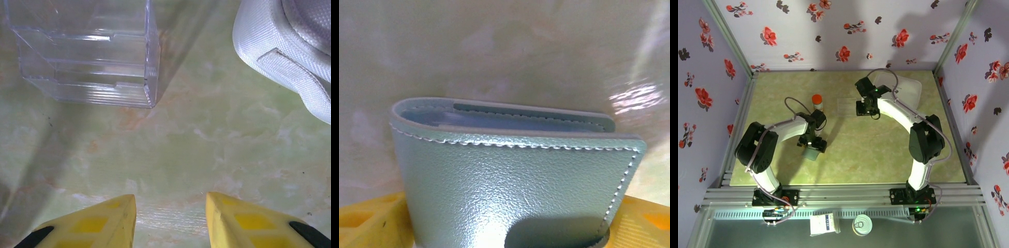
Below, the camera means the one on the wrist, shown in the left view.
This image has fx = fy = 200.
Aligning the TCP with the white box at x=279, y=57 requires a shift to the right.
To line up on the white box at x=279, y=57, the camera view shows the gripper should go up.
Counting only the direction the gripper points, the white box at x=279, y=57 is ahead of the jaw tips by 65 millimetres.
